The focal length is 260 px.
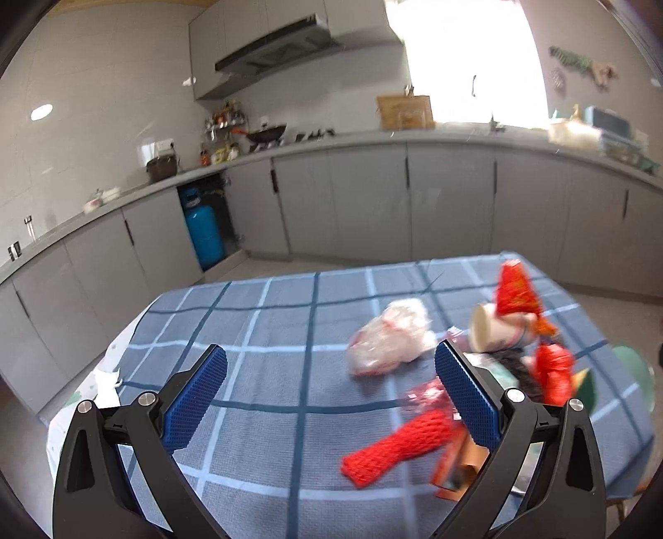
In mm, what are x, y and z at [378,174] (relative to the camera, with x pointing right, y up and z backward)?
(248, 487, -1199)

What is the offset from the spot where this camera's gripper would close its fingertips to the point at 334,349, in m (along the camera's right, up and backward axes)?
(0.009, -0.072, -0.215)

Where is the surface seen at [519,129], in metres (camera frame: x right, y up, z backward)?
(1.204, 0.904, -1.087)

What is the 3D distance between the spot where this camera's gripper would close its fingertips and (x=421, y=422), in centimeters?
15.0

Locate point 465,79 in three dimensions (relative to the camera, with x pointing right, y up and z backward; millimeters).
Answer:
(869, 1223, -1104)

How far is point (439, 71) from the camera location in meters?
1.155

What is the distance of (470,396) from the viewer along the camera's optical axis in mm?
72

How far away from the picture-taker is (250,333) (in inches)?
15.61

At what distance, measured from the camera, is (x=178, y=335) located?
405 millimetres

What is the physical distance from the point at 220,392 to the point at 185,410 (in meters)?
0.269

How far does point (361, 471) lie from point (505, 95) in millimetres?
1884

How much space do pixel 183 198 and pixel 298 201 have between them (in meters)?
0.862

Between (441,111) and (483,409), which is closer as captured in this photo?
(483,409)

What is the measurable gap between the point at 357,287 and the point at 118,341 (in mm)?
531

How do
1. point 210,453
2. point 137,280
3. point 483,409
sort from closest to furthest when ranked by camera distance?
1. point 483,409
2. point 210,453
3. point 137,280

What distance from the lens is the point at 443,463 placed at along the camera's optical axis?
16.9 centimetres

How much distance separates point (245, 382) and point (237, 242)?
5.856 feet

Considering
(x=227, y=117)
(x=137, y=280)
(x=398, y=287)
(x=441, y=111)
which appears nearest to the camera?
(x=398, y=287)

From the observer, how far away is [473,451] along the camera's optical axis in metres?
0.141

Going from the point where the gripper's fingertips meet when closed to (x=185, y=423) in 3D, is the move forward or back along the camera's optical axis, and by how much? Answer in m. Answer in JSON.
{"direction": "back", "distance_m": 0.065}

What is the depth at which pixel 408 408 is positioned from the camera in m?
0.242

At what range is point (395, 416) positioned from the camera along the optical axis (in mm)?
236

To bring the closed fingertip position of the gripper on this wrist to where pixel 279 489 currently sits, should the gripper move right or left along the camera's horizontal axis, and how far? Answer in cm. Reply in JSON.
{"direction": "left", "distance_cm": 4.6}

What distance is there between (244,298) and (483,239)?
3.703 feet

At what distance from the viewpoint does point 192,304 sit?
49.3 cm

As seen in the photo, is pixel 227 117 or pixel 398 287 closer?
pixel 398 287

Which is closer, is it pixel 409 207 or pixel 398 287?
pixel 398 287
